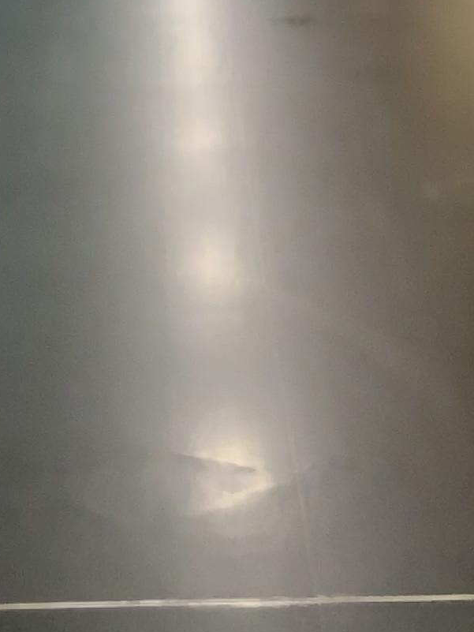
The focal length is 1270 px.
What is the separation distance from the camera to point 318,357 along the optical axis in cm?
274

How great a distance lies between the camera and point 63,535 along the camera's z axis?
7.42 ft

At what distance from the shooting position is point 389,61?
4.24 m

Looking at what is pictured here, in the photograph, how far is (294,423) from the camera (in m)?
2.54

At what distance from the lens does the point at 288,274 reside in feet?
9.98

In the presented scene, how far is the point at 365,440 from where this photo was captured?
2.50 m

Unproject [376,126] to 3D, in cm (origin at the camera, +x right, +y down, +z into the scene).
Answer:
(42, -56, 378)

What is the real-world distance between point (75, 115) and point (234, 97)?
0.51 metres

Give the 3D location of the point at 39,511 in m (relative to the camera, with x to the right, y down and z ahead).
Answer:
(-0.35, 0.35, 2.31)

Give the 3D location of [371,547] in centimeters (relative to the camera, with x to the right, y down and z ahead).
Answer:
(22, 38, 224)

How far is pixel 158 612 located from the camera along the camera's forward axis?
6.92 feet

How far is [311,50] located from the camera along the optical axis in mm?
4337

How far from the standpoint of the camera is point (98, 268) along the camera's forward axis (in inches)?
121
